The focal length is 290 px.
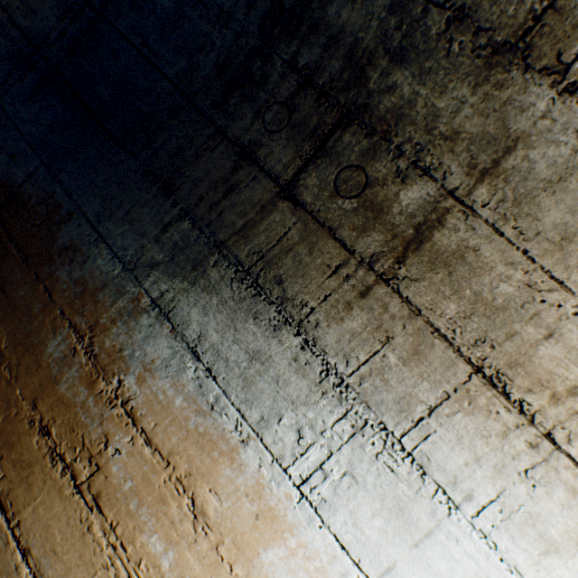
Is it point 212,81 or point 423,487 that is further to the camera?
point 212,81

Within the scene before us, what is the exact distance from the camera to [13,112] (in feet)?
4.64

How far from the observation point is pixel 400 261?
943 mm

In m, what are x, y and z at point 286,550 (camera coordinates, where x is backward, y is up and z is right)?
(-0.92, -0.83, -0.01)

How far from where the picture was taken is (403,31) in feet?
2.76

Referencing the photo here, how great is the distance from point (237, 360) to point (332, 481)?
0.50m

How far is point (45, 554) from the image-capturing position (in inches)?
42.2

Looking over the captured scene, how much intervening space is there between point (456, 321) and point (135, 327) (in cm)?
114

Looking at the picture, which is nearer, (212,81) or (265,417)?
(265,417)

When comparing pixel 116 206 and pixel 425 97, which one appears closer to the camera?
pixel 425 97

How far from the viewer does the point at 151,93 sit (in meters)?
1.26

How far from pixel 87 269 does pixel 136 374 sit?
50 cm

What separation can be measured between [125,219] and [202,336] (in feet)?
1.99

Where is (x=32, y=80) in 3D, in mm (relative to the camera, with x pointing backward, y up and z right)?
(-1419, 1022, -1257)

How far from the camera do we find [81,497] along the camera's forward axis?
3.53 ft

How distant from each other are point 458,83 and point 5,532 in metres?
2.20

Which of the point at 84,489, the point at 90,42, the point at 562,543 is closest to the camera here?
the point at 562,543

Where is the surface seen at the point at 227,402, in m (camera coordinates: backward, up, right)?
(-1.02, -0.40, -0.22)

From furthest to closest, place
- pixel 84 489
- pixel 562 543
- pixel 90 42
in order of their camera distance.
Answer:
pixel 90 42
pixel 84 489
pixel 562 543

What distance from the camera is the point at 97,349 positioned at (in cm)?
115

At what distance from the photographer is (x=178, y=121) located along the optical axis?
1.21 m

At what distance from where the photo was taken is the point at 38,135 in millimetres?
1362

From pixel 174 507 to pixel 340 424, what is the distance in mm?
654
